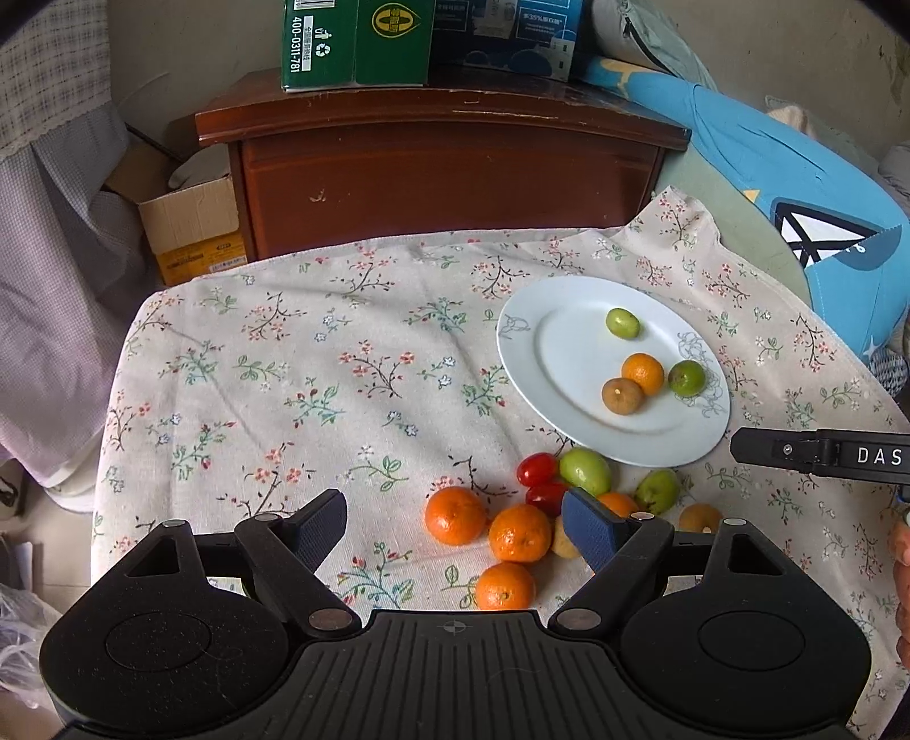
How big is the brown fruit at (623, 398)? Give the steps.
Physical span ≈ 2.5 cm
Opposite edges: (623, 378), (623, 415)
Apparent span = 415 − 378 = 37 px
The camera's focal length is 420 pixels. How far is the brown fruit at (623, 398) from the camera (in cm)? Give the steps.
Distance from the camera = focal length × physical span ÷ apparent span = 420 × 2.5 ÷ 37 = 28.4 cm
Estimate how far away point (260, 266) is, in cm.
35.1
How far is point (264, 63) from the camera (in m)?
0.483
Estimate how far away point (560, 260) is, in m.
0.420
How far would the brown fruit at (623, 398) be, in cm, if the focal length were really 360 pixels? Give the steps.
Distance from the camera = focal length × physical span ÷ apparent span = 360 × 2.5 ÷ 37 = 24.3 cm
